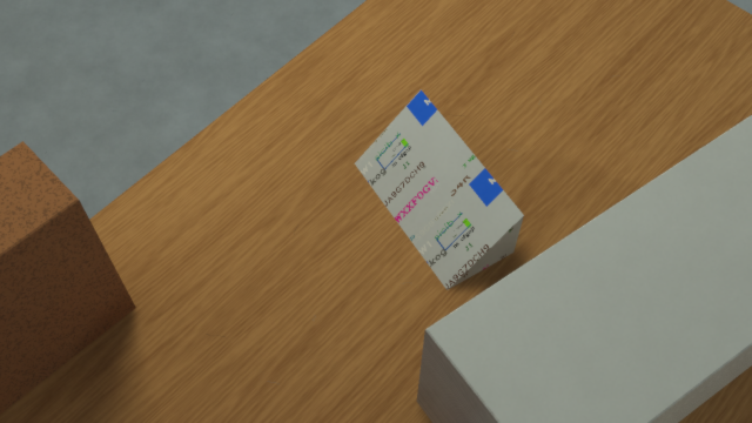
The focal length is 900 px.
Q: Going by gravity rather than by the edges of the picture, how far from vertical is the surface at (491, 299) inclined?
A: 90°
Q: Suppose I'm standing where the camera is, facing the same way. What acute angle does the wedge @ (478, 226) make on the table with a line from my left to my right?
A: 58°
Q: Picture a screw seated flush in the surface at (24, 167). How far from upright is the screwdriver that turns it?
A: 0°
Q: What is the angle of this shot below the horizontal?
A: 59°
